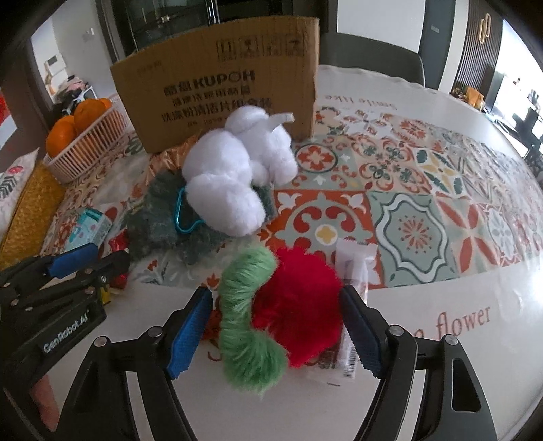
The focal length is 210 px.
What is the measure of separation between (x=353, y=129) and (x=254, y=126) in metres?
0.181

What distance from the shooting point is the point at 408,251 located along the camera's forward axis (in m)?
0.161

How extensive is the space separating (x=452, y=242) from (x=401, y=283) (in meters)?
0.089

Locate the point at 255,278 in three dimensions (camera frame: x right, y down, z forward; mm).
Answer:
(-9, 21, 97)

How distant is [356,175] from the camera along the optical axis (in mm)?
208

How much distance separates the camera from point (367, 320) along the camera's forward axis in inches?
3.07

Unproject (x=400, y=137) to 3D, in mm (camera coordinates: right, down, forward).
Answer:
(188, -143, 246)

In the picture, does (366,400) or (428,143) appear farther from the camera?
(428,143)

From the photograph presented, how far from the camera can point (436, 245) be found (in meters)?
0.161

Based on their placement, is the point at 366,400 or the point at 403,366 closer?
the point at 403,366

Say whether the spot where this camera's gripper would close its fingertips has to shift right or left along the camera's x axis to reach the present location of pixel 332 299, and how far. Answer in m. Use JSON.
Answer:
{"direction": "right", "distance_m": 0.029}

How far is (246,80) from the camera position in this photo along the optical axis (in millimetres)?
167

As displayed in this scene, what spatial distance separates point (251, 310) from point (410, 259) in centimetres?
14.7

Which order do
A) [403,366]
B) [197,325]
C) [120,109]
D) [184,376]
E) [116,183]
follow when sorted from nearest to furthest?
[403,366], [197,325], [184,376], [116,183], [120,109]

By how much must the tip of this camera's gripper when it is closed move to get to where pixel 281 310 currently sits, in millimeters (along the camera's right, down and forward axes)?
(2, 0, -35)

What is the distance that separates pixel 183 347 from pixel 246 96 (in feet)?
0.727

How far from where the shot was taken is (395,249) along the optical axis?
163mm

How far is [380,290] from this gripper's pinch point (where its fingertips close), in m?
0.085

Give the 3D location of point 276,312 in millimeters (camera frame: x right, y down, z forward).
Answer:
(1, 37, 93)

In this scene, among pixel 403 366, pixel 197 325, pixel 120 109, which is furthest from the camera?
pixel 120 109

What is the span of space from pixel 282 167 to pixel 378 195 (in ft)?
0.361

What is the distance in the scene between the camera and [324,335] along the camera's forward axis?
98mm

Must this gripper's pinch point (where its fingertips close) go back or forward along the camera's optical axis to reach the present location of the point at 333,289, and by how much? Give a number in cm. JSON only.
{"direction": "back", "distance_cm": 2.1}

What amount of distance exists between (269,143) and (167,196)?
0.102 m

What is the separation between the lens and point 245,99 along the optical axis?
18.8 centimetres

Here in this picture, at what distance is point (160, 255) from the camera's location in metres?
0.174
